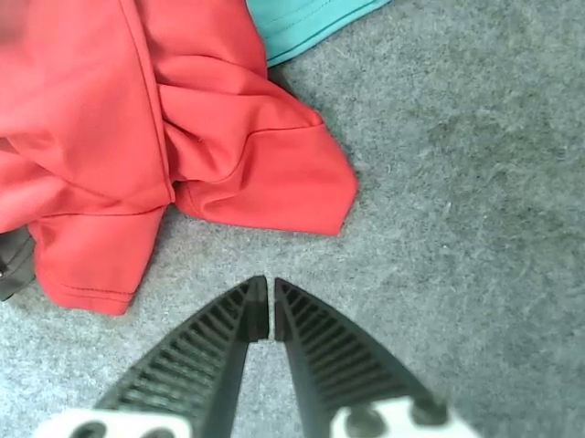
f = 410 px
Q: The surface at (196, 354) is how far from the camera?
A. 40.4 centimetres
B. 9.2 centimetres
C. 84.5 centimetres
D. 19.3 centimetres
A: B. 9.2 centimetres
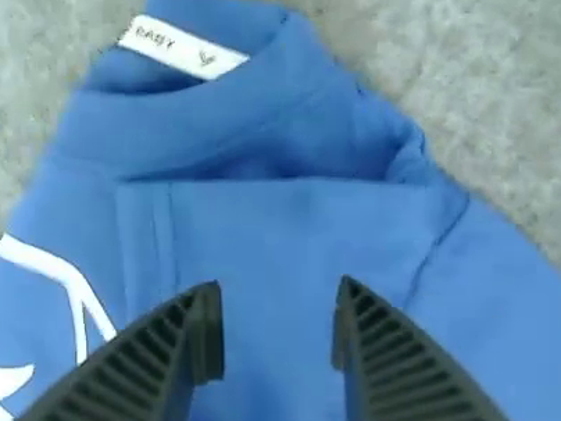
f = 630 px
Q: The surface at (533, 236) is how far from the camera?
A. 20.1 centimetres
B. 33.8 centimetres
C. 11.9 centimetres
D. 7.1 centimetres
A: A. 20.1 centimetres
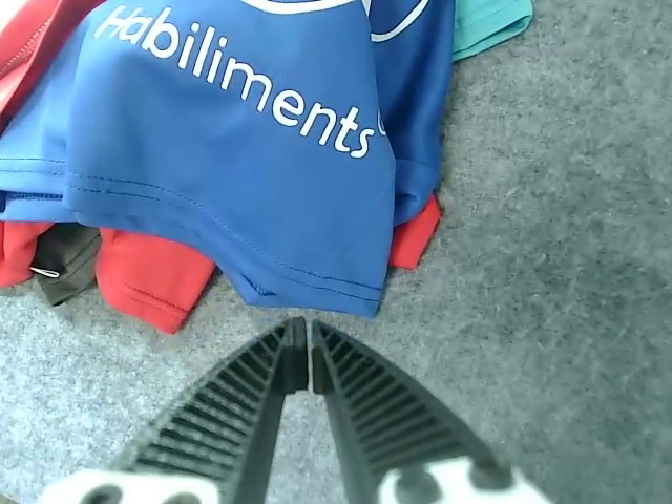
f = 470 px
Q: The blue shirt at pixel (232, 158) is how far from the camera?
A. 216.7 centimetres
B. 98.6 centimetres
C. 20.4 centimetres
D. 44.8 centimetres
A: C. 20.4 centimetres
